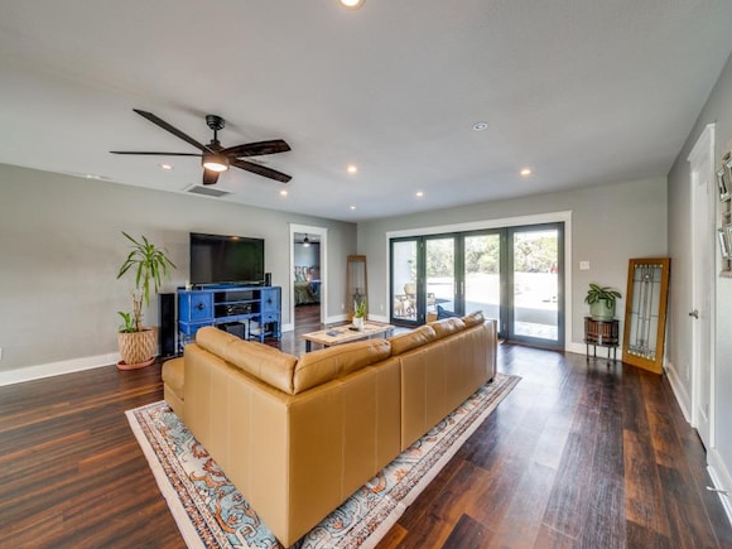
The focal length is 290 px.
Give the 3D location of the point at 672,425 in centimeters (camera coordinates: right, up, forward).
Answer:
(254, -125, 239)

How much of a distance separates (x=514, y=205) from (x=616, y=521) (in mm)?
4428

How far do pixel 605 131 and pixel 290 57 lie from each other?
2722 mm

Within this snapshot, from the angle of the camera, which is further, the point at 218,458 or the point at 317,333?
the point at 317,333

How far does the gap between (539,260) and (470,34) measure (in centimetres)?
417

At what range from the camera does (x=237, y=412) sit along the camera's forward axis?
156cm

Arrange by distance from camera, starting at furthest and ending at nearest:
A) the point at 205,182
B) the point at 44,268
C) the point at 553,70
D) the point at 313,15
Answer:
the point at 44,268
the point at 205,182
the point at 553,70
the point at 313,15

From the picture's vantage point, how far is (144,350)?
390 cm

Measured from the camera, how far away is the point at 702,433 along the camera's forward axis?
2.18m

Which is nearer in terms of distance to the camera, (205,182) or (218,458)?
(218,458)

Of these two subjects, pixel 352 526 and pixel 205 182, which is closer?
pixel 352 526

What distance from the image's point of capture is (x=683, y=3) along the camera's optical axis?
1311 millimetres

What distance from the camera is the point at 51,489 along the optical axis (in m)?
1.73

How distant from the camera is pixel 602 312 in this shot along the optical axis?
13.0ft

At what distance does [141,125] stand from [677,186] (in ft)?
17.6

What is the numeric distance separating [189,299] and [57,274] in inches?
59.2

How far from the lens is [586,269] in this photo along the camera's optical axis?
4.34m

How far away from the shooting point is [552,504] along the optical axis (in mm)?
1615

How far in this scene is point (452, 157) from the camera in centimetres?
313

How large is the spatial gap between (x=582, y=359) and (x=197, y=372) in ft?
15.8

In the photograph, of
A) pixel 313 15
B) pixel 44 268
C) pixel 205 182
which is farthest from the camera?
pixel 44 268

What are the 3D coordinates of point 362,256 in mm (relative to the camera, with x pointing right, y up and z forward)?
(-84, 453, 7286)

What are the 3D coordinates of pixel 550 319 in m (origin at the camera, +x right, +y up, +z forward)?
(3.05, -0.75, 4.75)
